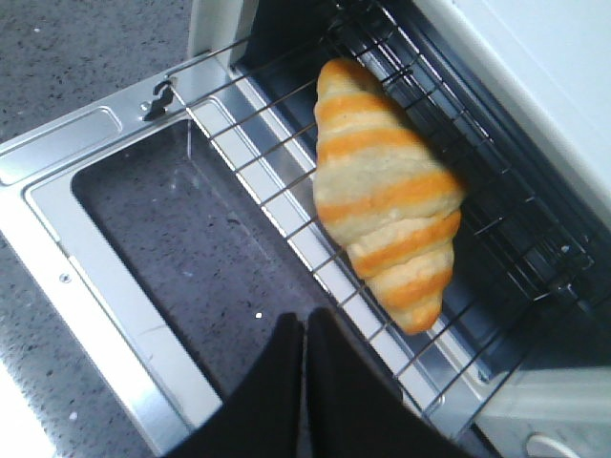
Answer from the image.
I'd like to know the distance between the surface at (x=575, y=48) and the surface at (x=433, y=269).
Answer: 11.6 centimeters
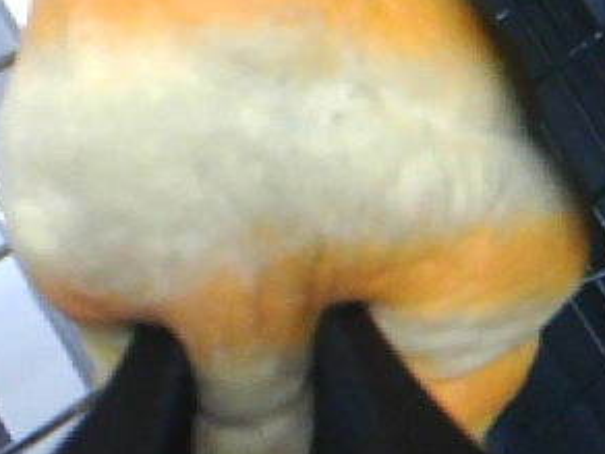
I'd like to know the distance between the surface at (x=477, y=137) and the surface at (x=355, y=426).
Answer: 4.2 centimeters
